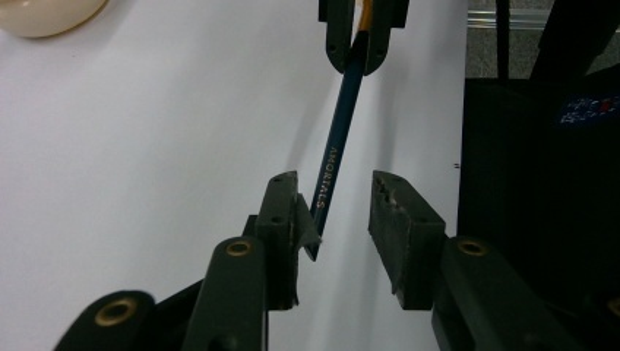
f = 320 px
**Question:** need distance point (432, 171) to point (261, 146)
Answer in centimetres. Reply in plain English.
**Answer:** Roughly 9.8 centimeters in a straight line.

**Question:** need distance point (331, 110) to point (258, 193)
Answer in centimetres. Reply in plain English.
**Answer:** Roughly 6.8 centimeters in a straight line.

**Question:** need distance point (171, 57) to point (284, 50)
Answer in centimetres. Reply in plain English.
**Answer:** Roughly 8.6 centimeters in a straight line.

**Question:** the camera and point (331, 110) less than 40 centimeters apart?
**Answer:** yes

